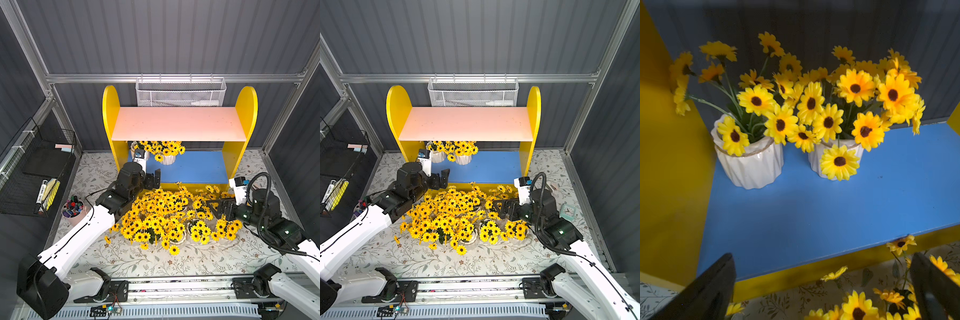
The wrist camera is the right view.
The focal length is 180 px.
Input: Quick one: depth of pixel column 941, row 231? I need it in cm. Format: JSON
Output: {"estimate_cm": 34.8}
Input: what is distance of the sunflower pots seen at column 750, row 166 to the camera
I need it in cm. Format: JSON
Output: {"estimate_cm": 24.9}
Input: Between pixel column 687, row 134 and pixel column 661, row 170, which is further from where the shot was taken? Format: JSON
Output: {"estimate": "pixel column 687, row 134"}
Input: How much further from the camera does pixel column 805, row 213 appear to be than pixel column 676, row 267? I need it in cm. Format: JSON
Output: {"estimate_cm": 6.9}
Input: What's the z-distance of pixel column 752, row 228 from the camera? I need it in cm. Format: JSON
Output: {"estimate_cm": 24.7}
